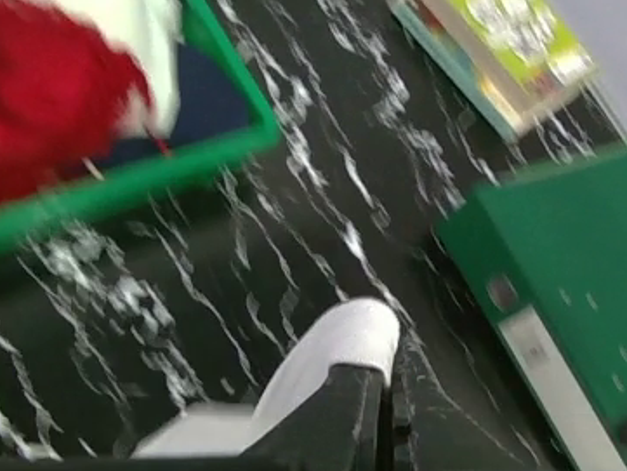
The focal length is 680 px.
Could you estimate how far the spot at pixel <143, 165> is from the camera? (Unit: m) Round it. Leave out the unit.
0.52
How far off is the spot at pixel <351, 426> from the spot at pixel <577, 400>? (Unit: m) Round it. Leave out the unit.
0.50
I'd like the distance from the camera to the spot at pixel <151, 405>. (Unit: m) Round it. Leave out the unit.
0.50
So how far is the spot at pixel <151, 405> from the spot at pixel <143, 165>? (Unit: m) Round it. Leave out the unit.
0.18
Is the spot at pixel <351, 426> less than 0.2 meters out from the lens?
yes
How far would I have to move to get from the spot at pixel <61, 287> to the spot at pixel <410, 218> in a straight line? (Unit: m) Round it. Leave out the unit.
0.30
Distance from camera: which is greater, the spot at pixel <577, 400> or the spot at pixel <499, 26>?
spot at pixel <499, 26>
